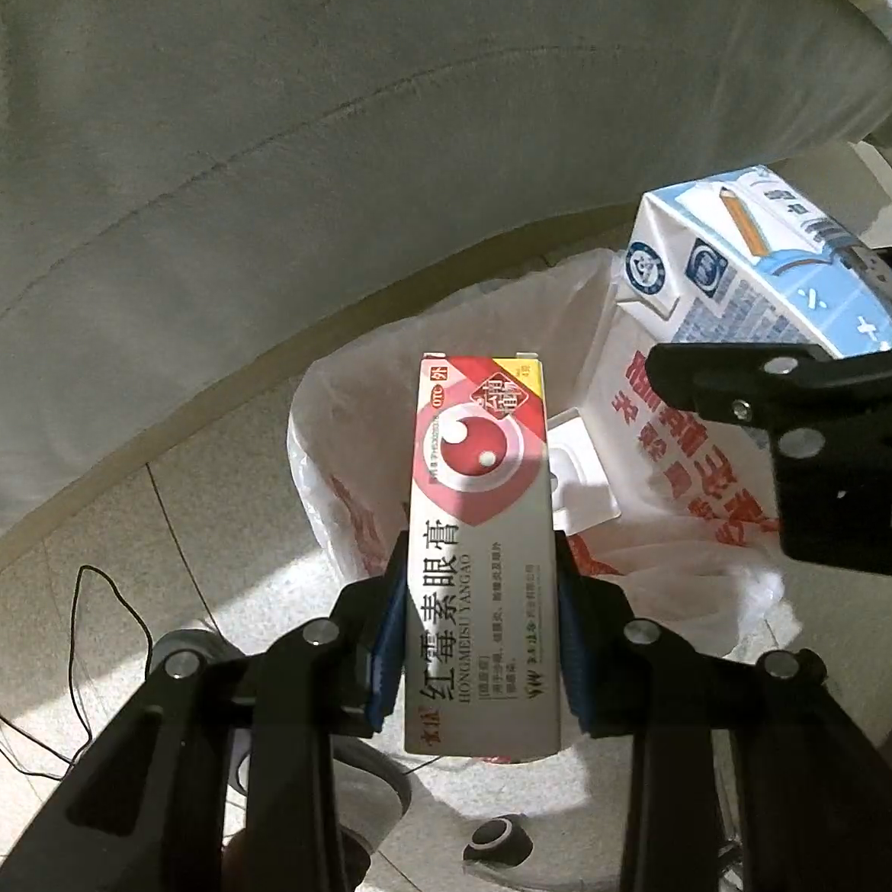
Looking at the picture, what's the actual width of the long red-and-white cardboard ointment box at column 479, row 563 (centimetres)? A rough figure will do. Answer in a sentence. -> The physical width of the long red-and-white cardboard ointment box at column 479, row 563 comes out to 3 cm.
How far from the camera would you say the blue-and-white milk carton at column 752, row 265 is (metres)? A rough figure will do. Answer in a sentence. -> From the lens, the blue-and-white milk carton at column 752, row 265 is about 0.08 m away.
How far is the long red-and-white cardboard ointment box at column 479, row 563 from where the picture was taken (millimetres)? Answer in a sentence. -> The camera is separated from the long red-and-white cardboard ointment box at column 479, row 563 by 99 mm.
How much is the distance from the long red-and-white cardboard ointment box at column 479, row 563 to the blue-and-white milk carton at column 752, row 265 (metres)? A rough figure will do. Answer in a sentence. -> The direct distance between the long red-and-white cardboard ointment box at column 479, row 563 and the blue-and-white milk carton at column 752, row 265 works out to 0.09 m.
